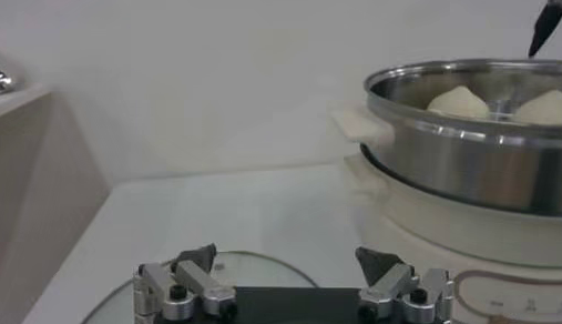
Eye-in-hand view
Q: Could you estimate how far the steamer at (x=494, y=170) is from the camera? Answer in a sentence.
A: It's about 28.8 centimeters away.
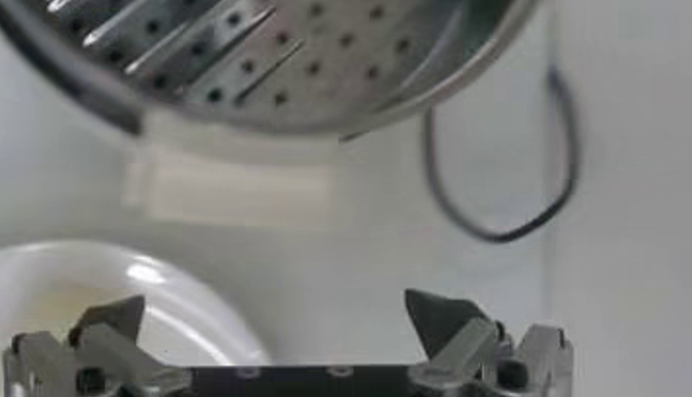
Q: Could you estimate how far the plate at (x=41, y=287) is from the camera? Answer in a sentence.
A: It's about 39.7 centimeters away.
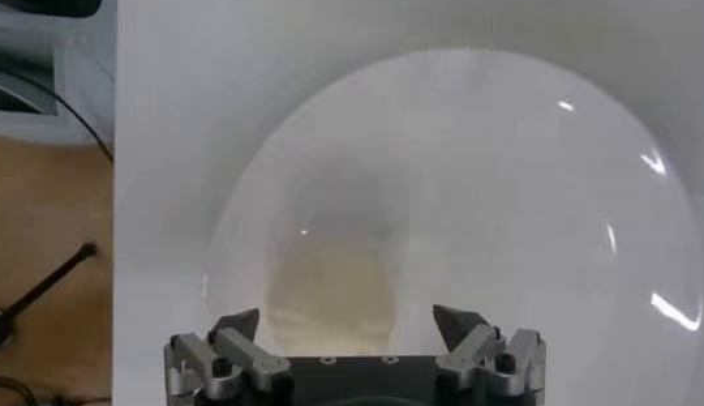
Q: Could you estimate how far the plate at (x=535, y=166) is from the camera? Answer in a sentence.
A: It's about 27.8 centimeters away.
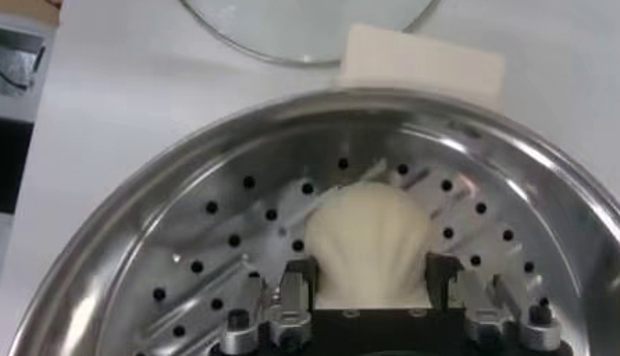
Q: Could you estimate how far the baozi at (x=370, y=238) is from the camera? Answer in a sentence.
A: It's about 23.3 centimeters away.
